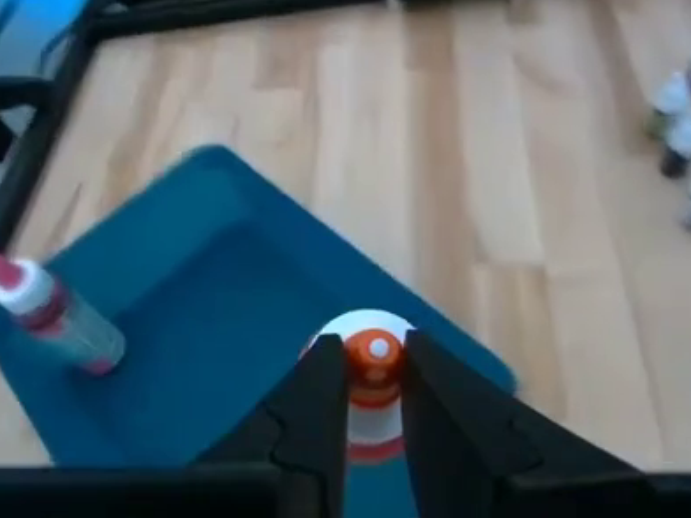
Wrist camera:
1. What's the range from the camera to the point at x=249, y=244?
about 40.6 cm
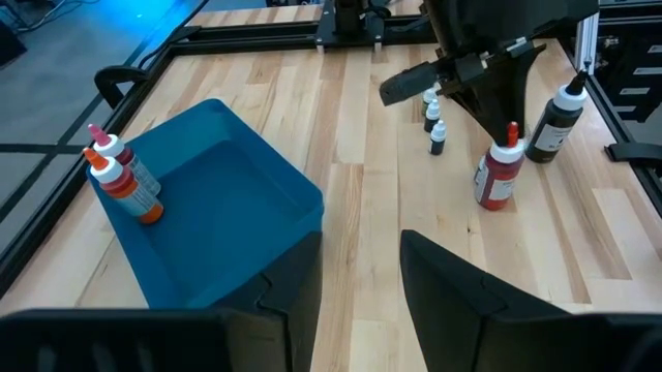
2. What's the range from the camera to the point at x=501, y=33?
about 25.3 cm
